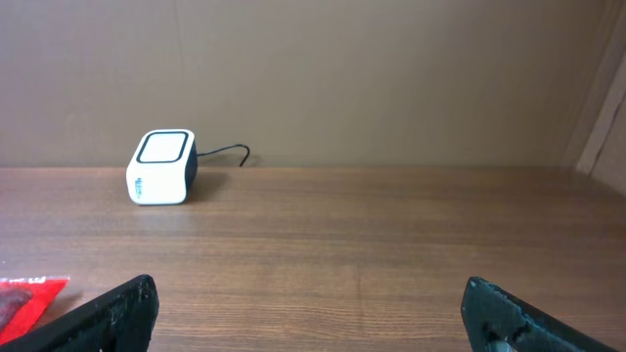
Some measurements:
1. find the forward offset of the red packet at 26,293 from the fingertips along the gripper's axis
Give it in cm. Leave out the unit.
15.4
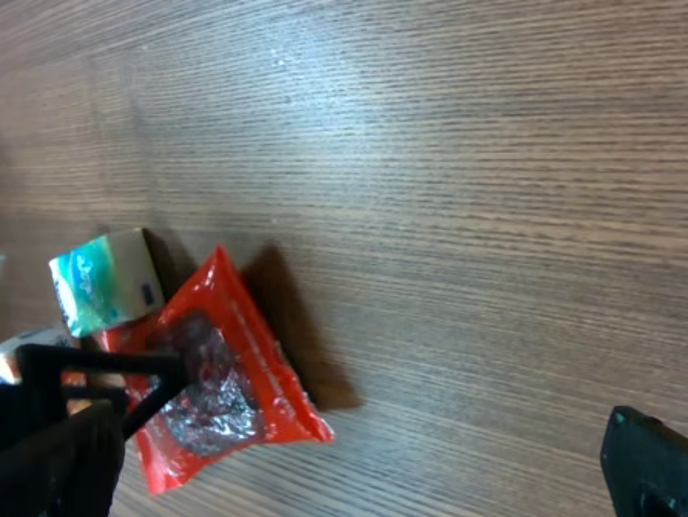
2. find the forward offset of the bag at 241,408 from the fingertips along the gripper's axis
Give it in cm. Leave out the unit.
12.1
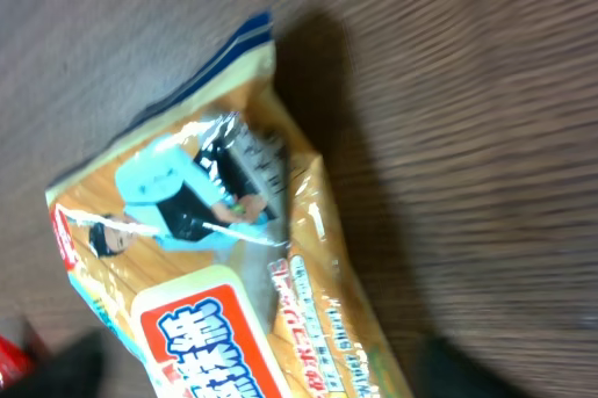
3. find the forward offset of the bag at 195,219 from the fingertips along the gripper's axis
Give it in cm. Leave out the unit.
4.4
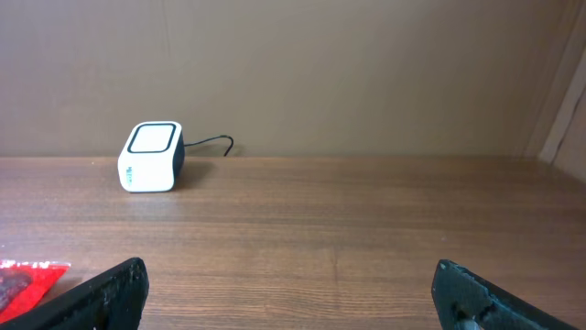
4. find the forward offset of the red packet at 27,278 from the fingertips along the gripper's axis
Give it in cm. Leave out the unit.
15.1
